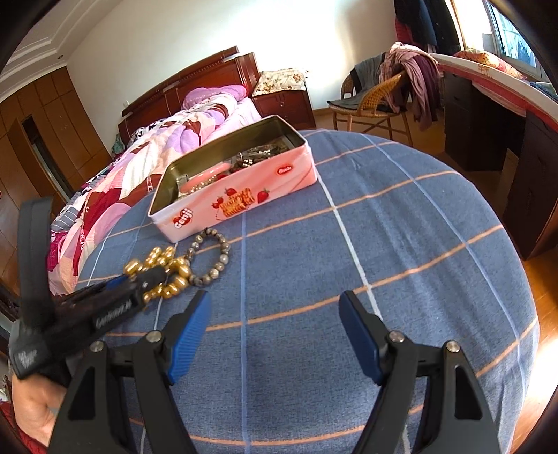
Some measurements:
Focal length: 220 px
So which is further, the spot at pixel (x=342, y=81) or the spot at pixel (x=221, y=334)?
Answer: the spot at pixel (x=342, y=81)
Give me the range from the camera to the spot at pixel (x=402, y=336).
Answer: about 0.065 metres
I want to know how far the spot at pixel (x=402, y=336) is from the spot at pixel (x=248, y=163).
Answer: about 0.250 metres
